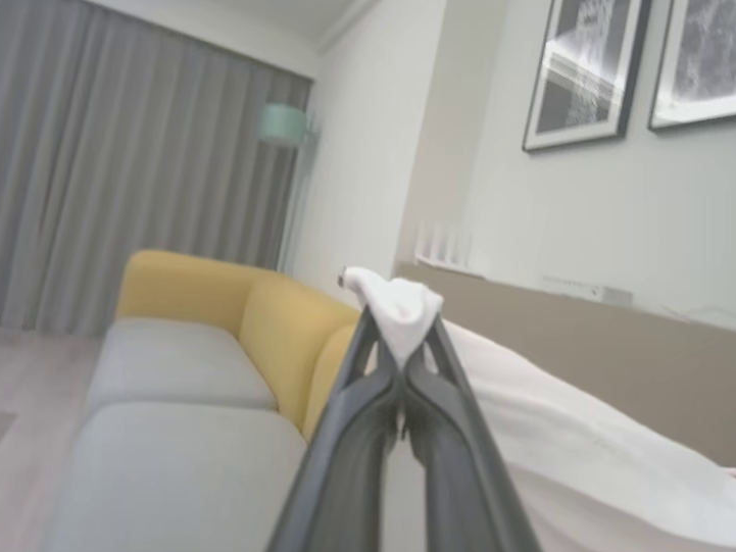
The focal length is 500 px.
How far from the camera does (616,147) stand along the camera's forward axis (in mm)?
1354

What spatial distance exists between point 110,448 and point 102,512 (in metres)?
0.26

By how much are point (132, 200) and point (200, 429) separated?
248.2 cm

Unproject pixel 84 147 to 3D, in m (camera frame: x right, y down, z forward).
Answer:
(-1.778, -0.810, 3.187)

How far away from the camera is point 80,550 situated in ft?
2.53

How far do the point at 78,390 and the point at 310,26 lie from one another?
105.55 inches

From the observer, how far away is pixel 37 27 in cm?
302.6

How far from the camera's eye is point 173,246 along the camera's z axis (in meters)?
3.44

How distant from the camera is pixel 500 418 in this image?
115mm

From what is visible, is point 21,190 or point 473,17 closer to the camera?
point 473,17

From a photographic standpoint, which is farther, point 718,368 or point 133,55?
point 133,55

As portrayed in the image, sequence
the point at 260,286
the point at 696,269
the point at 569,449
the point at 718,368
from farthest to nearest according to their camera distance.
the point at 260,286, the point at 696,269, the point at 718,368, the point at 569,449

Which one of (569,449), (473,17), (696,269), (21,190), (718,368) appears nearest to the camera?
(569,449)

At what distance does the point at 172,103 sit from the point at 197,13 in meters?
0.62

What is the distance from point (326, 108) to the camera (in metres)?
3.24

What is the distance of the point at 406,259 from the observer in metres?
1.94

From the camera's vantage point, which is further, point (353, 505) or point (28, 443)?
point (28, 443)

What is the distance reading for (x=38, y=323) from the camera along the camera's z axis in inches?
124.79

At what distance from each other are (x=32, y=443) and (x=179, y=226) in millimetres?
1924

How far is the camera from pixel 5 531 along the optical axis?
4.229 feet

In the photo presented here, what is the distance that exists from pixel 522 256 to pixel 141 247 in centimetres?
264.8

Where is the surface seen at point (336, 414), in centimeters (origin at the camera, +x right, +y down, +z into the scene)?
(-0.5, 2.0, 7.4)

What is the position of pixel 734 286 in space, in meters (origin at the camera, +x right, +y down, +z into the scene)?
(0.768, 0.022, 0.993)
